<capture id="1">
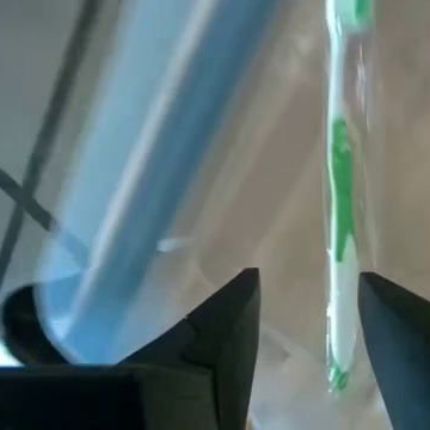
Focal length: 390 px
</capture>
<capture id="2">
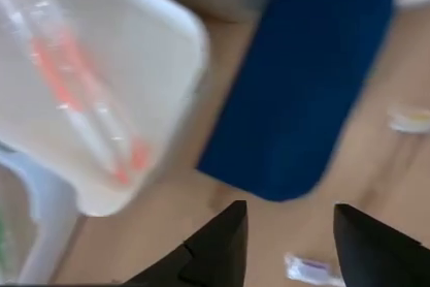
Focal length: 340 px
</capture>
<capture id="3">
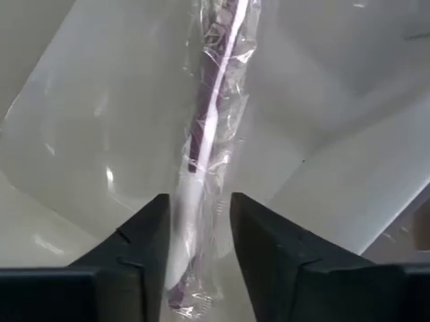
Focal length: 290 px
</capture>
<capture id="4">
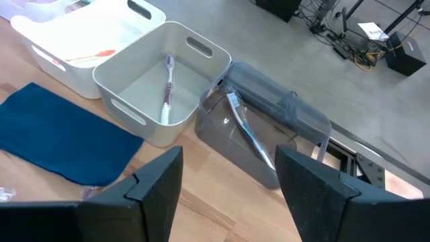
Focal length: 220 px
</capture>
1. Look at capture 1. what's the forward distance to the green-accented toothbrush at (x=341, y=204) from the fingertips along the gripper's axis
Looking down the gripper's axis, the fingertips are behind the green-accented toothbrush at (x=341, y=204) by 3.0 inches.
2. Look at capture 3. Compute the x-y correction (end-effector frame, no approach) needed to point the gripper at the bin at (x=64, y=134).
Lining up the fingers on the bin at (x=64, y=134) means moving them 2.5 inches to the left and 0.8 inches up.
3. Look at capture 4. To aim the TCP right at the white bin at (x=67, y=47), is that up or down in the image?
Pointing the TCP at the white bin at (x=67, y=47) means moving it in the image up.
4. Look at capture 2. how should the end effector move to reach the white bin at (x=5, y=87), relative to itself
To bring the fingertips to the white bin at (x=5, y=87), the gripper must move 8.4 inches to the left, 0.7 inches up and 6.6 inches forward.
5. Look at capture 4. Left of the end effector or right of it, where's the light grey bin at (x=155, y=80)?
Relative to my fingers, the light grey bin at (x=155, y=80) is on my left.
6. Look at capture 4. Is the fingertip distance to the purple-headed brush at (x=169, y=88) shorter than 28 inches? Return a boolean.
True
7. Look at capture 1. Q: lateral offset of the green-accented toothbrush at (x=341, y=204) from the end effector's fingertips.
For the fingers to line up with the green-accented toothbrush at (x=341, y=204), the hand should shift 0.8 inches to the right.
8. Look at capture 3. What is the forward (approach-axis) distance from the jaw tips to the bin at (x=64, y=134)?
Counting only the direction the gripper points, the bin at (x=64, y=134) is ahead of the jaw tips by 1.2 inches.
